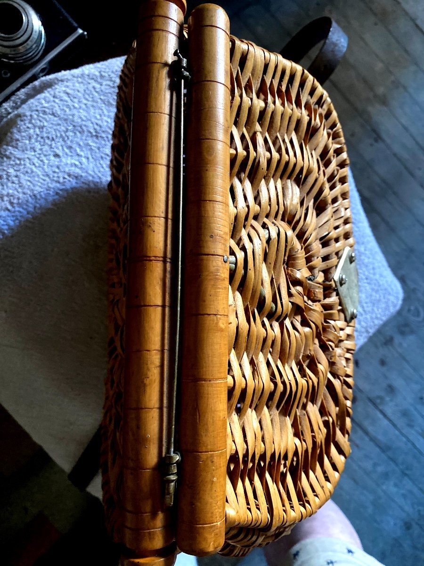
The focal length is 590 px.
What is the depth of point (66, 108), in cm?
42.5
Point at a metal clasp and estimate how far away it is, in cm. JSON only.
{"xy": [180, 188], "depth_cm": 25.8}
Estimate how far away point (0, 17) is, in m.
0.480
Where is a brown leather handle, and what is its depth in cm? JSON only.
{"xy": [325, 51], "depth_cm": 40.4}
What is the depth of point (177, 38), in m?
0.267
